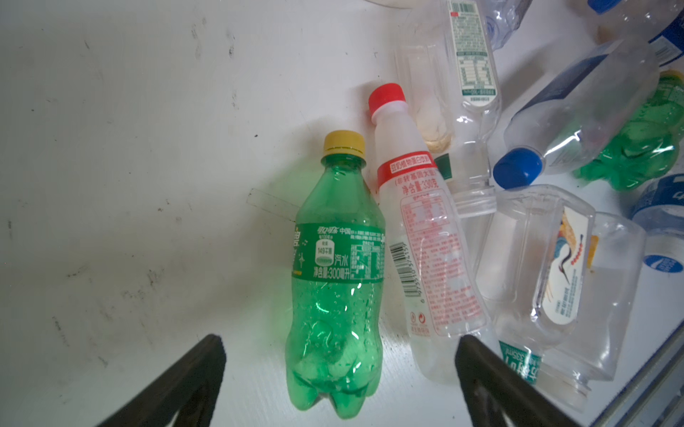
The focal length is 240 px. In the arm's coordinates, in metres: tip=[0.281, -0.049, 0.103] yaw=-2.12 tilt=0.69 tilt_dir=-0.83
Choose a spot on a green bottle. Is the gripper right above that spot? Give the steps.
Green bottle: at (333, 347)
Going straight down, the gripper lands at: (325, 323)
Gap right in the picture ≈ 0.004 m
Gap up in the picture ≈ -0.013 m
Picture right, in the arm's axes = (cos(yaw), sin(yaw)) = (cos(-2.12), sin(-2.12)) = (-0.522, -0.853)
Picture up, in the arm's axes = (-sin(yaw), cos(yaw)) = (0.853, -0.522)
Move = gap right × picture right + gap up × picture up = 0.004 × (-0.522, -0.853) + (-0.013) × (0.853, -0.522) = (-0.013, 0.003) m
New position = tip + move = (0.281, -0.049) + (-0.013, 0.003) = (0.268, -0.046) m
Length of the move = √((-0.013)² + 0.003²) = 0.013 m
Lined up (within 0.02 m)? 0.013 < 0.02, so yes
